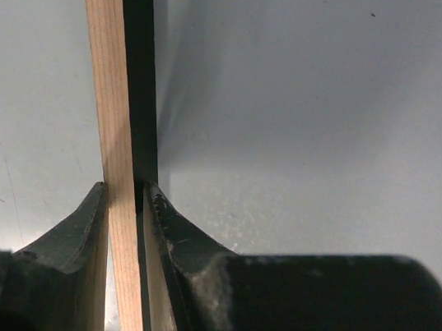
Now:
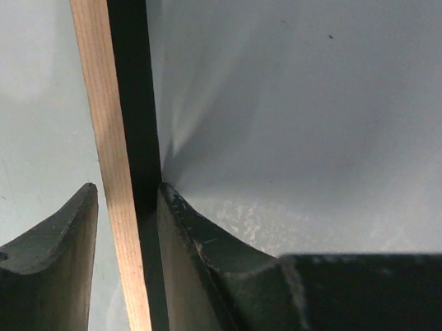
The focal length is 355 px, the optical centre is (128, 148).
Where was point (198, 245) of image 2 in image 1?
on the gripper
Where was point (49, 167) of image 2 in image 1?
[55, 164]
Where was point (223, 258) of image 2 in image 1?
on the gripper
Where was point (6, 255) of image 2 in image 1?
on the gripper
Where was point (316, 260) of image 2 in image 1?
on the gripper
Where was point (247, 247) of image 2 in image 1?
on the gripper
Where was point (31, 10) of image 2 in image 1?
out of view
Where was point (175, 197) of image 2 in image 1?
on the gripper
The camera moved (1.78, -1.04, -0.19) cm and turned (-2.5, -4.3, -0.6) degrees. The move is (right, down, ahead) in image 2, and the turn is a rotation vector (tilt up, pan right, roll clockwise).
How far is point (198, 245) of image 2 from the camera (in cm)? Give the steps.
Match in image 1: it moves with the camera, so can't triangulate
Depth ~ 8.2 cm
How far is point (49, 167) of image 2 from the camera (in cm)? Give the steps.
Match in image 1: (55, 164)
Lens distortion: small
Without the rotation = (55, 164) rotated by (2.5, 4.3, 0.6) degrees = (82, 148)
Shift in x = 82 - 49 = 33 px
Pixels from centre = 82 - 128 = -46 px
Depth = (focal length * move right - pixels from centre * move ahead) / shift = (355 * 1.78 - (-46) * (-0.19)) / 33 = (631.9 - 8.74) / 33 = 623.16 / 33 = 18.9 cm
